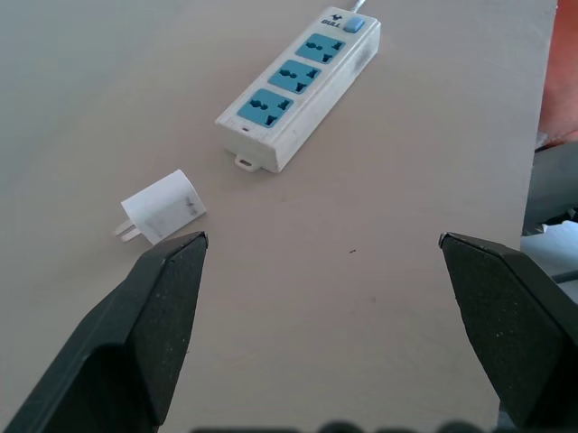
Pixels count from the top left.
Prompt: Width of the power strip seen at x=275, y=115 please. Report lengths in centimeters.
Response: 6.2

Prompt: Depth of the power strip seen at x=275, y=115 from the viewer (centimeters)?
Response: 26.8

